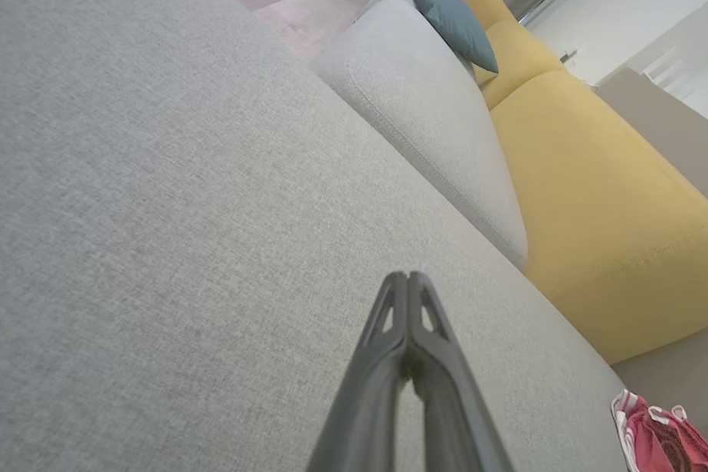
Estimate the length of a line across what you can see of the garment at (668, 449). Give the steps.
Actual size ≈ 9.2 cm
Edges: (626, 460), (706, 441)
Size in pixels = √((706 − 626)² + (460 − 441)²) = 82 px
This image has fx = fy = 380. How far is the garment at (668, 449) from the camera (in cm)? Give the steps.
Depth = focal length × actual size ÷ size in pixels = 380 × 9.2 ÷ 82 = 42.6 cm
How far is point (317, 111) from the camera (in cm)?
34.2
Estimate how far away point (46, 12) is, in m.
0.185
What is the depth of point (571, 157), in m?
1.001
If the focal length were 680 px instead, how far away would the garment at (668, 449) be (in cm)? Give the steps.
Depth = focal length × actual size ÷ size in pixels = 680 × 9.2 ÷ 82 = 76.3 cm
